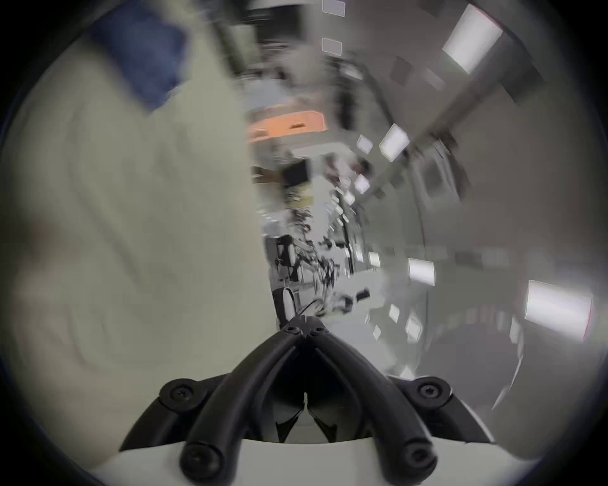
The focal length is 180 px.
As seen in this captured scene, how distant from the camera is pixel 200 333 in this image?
326 mm

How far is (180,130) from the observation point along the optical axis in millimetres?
287

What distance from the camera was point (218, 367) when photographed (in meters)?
0.354

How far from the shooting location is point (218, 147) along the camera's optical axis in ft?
1.568

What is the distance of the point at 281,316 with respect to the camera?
242.1 centimetres

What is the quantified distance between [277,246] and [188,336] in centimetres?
386.9

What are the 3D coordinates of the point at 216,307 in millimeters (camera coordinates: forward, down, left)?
(416, 169, 227)

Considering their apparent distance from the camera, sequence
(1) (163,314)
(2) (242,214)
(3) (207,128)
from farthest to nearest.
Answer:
(2) (242,214)
(3) (207,128)
(1) (163,314)

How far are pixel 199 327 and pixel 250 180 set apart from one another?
2.320 feet

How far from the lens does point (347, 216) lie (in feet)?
26.376

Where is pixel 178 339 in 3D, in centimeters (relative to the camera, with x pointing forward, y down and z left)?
(25.3, 18.2, 23.5)

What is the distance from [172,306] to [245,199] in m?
0.562

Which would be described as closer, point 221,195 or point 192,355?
point 192,355

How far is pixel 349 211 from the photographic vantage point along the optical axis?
803.0 centimetres

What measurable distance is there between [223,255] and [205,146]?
12.50 inches

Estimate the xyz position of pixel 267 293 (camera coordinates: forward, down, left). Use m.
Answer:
(0.983, 0.287, 0.205)

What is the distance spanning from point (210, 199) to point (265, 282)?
628 mm

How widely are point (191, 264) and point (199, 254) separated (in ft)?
0.134

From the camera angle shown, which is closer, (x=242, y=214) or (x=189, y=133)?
(x=189, y=133)

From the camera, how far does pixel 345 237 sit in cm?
805.6

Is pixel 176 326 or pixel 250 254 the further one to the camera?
pixel 250 254

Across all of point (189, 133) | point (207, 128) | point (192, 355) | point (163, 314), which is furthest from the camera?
point (207, 128)

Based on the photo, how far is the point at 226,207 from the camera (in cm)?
54.5
